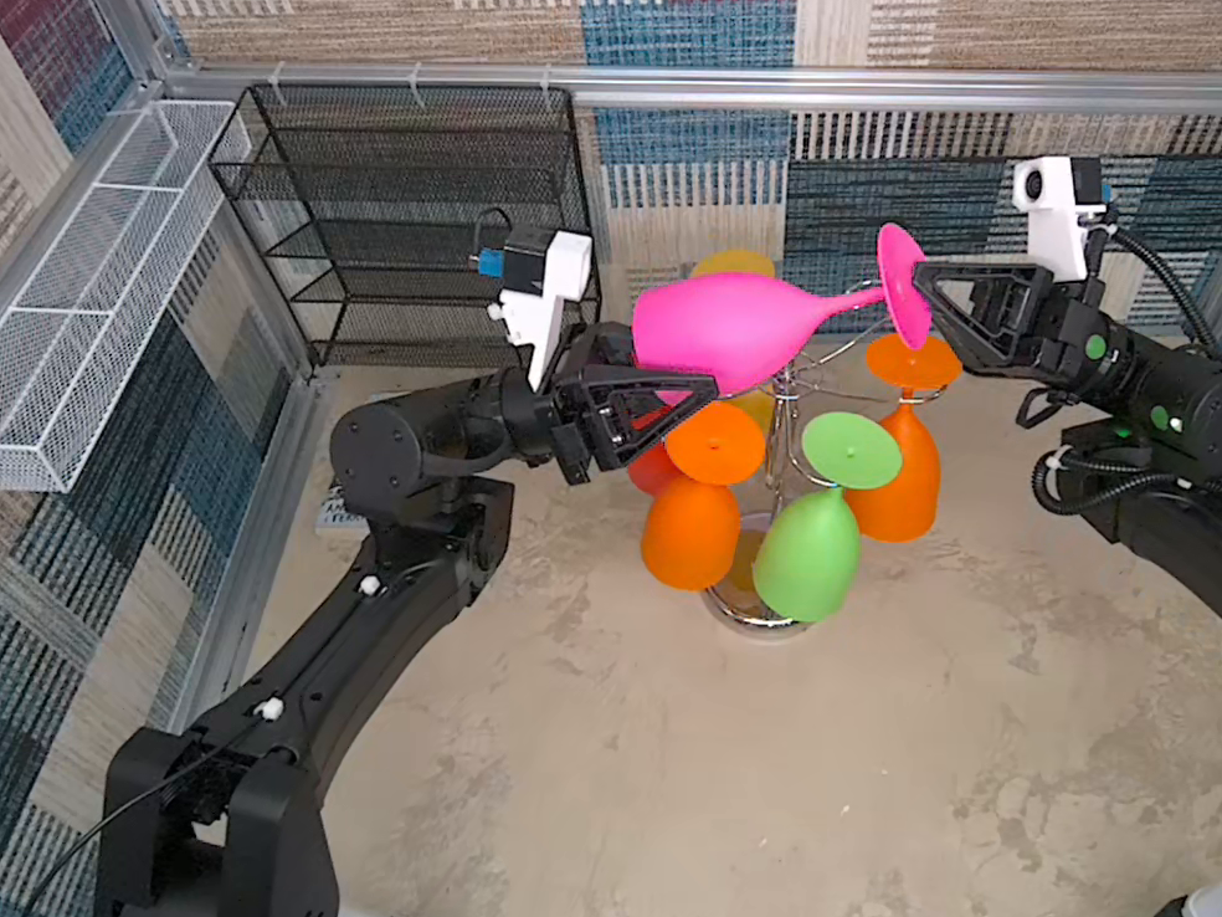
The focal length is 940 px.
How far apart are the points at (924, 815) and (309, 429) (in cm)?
84.4
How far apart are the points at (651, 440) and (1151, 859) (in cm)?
61.8
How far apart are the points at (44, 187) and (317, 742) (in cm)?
62.6
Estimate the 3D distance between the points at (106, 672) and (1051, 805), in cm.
87.7
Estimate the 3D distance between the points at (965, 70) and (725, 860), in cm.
81.5
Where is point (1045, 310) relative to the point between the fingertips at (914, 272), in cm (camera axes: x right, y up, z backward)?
8.0, -2.3, 0.2
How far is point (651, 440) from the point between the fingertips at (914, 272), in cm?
19.3
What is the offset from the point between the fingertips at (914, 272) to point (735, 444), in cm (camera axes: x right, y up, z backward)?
-10.9, -10.8, -11.9
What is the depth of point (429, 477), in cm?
54.0
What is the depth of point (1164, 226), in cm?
115.5
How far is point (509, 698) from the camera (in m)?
0.93
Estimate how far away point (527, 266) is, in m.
0.53
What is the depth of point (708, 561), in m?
0.79
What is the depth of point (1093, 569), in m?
1.02
